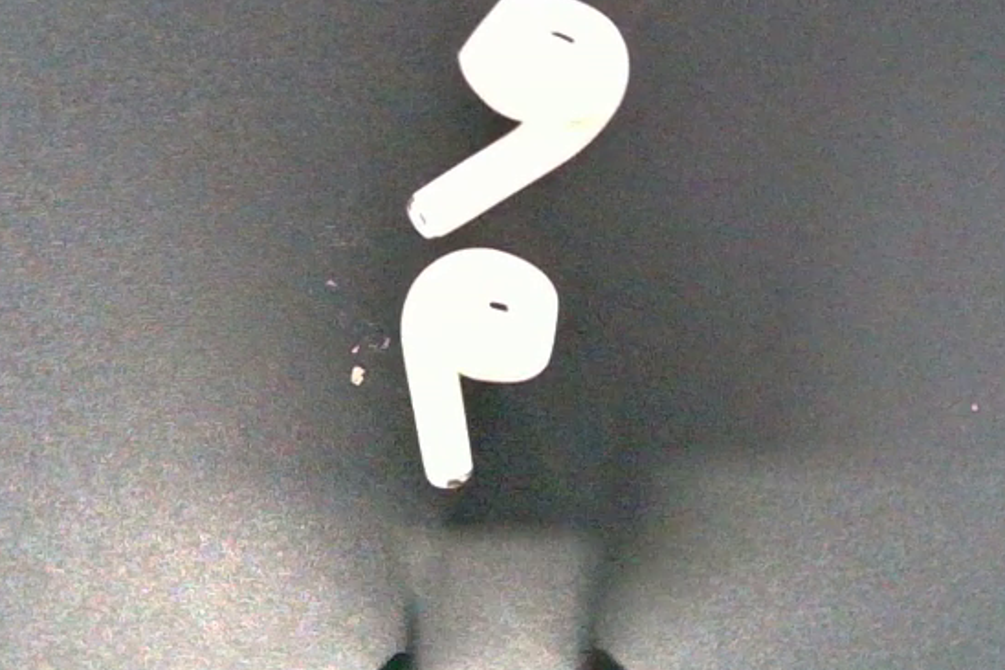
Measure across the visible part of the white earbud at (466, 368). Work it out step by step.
Real size ~ 1.8 cm
Edges: (406, 368), (543, 368)
Size in the image = 543 - 406 = 137 px
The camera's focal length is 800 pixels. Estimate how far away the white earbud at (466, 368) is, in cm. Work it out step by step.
Depth = focal length * real size / size in the image = 800 * 1.8 / 137 = 10.5 cm
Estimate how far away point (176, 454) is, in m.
0.10
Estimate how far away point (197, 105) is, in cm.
9.6
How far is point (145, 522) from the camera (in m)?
0.11
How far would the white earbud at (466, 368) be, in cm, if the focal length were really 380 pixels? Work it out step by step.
Depth = focal length * real size / size in the image = 380 * 1.8 / 137 = 5.0 cm
